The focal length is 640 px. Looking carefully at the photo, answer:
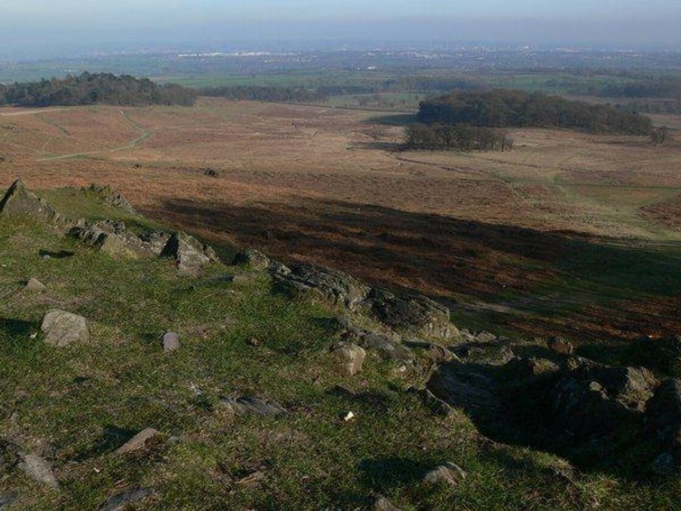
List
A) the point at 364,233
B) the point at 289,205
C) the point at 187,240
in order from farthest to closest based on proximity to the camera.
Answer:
the point at 289,205
the point at 364,233
the point at 187,240

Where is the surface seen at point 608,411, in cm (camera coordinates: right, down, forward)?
(429, 250, 1026)

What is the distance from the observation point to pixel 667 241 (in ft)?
155

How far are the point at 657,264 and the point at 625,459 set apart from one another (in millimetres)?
31993

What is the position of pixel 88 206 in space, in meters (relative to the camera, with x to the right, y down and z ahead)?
(-12.28, -2.38, 30.99)

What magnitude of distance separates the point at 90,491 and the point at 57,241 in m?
12.8

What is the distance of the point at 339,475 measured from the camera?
8.14 m

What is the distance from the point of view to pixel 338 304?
1589cm

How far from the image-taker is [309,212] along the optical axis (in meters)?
48.0

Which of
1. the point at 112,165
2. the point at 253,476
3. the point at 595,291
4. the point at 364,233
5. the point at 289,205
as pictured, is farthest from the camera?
the point at 112,165

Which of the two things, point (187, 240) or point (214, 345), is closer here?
point (214, 345)

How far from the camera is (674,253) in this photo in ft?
134

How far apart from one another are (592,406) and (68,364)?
28.3 feet

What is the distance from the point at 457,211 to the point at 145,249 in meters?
43.5

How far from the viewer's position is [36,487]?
716cm

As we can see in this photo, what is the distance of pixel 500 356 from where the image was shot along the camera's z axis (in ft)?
51.9

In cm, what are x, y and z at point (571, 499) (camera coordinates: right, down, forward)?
(286, 302, 793)

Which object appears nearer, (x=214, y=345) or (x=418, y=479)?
(x=418, y=479)

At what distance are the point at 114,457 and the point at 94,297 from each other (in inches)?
278

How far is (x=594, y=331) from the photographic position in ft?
79.4

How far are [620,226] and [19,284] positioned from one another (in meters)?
50.6

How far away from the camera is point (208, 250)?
20517mm

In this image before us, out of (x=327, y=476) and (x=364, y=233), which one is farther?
(x=364, y=233)
